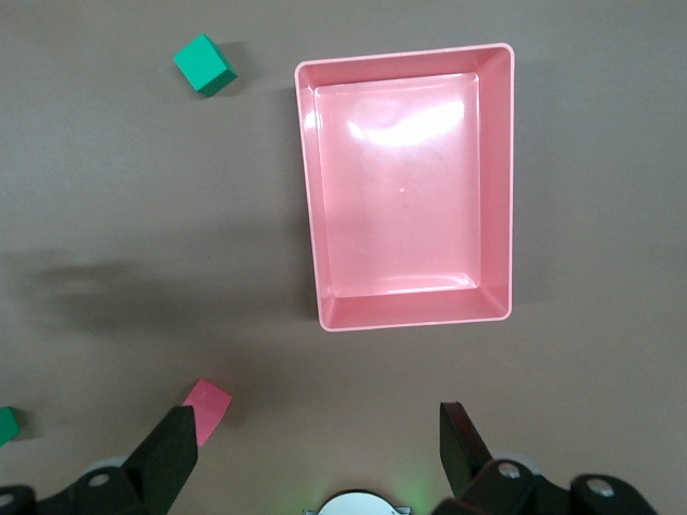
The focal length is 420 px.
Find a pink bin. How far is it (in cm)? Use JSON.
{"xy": [406, 133], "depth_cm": 56.3}
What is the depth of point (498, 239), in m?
0.532
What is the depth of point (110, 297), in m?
0.634
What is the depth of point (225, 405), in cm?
64.6
